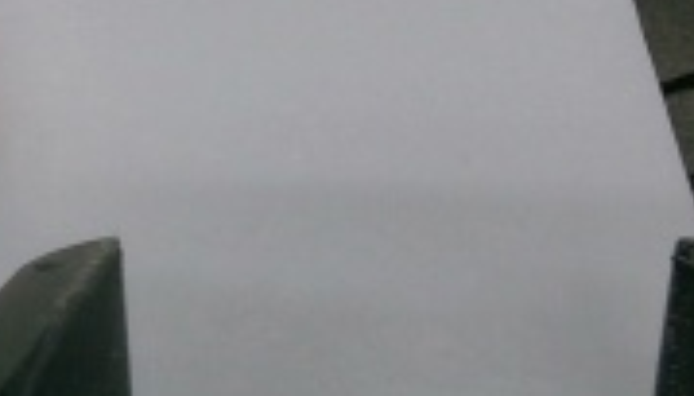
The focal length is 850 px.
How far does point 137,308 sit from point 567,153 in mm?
79

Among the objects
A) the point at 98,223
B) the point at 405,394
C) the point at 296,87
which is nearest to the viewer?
the point at 405,394

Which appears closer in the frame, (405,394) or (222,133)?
(405,394)

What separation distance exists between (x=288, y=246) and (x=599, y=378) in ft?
0.173

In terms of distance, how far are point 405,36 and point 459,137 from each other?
0.029 m

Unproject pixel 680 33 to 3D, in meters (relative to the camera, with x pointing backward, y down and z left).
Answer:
(-1.087, -0.206, -0.421)

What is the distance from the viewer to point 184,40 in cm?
17.2

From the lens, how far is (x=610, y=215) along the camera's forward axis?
14.3 cm

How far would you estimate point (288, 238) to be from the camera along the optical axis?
5.52 inches

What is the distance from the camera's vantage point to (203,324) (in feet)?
0.426

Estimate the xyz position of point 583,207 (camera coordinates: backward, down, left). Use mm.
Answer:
(-143, 2, -40)

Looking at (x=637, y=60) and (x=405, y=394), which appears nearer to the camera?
(x=405, y=394)

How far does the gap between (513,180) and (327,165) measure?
0.032m

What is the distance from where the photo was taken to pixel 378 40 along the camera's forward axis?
171 millimetres

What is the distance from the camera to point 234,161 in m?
0.151

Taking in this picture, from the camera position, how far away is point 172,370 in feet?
0.406

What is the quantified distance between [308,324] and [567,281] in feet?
0.137

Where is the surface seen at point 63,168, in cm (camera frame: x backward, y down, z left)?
(-15.0, -0.5, 5.0)

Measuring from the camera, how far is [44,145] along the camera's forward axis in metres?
0.154

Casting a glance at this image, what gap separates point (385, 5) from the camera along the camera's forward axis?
17.8 centimetres

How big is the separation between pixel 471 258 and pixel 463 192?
14mm

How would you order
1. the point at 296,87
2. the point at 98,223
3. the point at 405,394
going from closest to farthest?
the point at 405,394 < the point at 98,223 < the point at 296,87

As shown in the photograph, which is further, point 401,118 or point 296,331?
point 401,118
